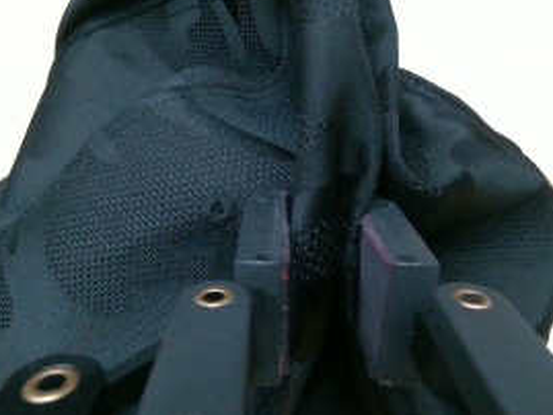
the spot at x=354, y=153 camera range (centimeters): 9
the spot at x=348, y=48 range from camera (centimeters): 9
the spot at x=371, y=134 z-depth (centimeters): 9
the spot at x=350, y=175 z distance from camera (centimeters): 9
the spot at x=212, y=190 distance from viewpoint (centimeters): 10
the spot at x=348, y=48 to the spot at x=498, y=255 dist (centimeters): 6
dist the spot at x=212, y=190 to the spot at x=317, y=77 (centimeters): 3
